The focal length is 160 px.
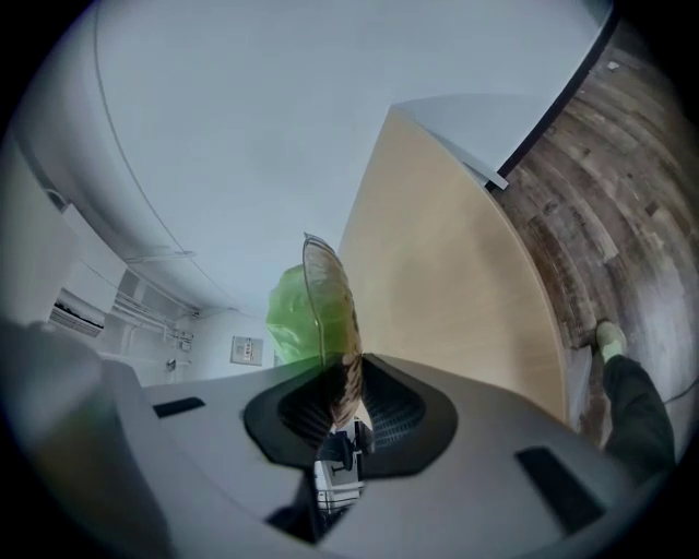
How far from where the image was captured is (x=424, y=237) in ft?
0.95

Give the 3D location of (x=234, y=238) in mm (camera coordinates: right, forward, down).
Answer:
(-893, 1072, -299)

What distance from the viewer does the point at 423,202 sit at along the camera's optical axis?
29.5 centimetres

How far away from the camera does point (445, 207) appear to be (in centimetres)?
23.7

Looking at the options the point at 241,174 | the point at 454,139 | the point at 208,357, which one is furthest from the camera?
the point at 208,357

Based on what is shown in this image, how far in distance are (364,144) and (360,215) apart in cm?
32.0

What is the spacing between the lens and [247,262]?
1.36m

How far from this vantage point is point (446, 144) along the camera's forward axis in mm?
533

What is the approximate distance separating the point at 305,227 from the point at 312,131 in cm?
60.1

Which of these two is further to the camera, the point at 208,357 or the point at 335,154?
the point at 208,357

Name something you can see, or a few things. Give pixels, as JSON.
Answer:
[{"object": "vegetable", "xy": [286, 316]}]

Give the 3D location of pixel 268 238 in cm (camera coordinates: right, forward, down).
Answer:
(-61.9, 111.4, -29.0)

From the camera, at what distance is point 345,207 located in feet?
3.05

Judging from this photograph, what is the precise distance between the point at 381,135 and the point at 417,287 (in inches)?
24.14

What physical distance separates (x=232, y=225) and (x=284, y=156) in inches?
25.43

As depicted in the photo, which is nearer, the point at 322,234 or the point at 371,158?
the point at 371,158

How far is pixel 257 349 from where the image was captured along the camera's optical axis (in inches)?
99.54

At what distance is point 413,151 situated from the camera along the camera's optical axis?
32.2 cm
